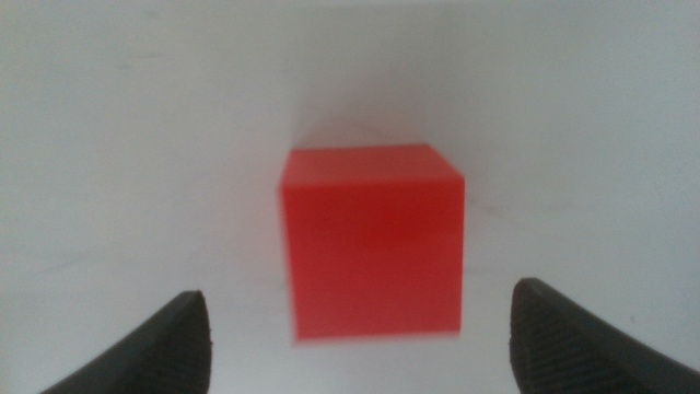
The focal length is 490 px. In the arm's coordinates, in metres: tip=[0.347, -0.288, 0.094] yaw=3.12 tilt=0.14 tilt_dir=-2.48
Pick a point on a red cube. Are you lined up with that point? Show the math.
Red cube: pixel (373, 198)
Spot straight below the gripper: (356, 287)
Error right in the image ≈ 0.005 m
Error up in the image ≈ 0.026 m
Image right, in the arm's axes = (cos(yaw), sin(yaw)) = (cos(3.12), sin(3.12)) = (-1.000, 0.022)
Image up, in the arm's axes = (-sin(yaw), cos(yaw)) = (-0.022, -1.000)
Move = error right * image right + error up * image up = 0.005 * (-1.000, 0.022) + 0.026 * (-0.022, -1.000) = (-0.006, -0.026) m
Goal = tip + move = (0.347, -0.288) + (-0.006, -0.026) = (0.341, -0.314) m
Distance to move = sqrt((-0.006)^2 + (-0.026)^2) = 0.027 m
Lined up (within 0.02 m)? 0.027 >= 0.02, so no
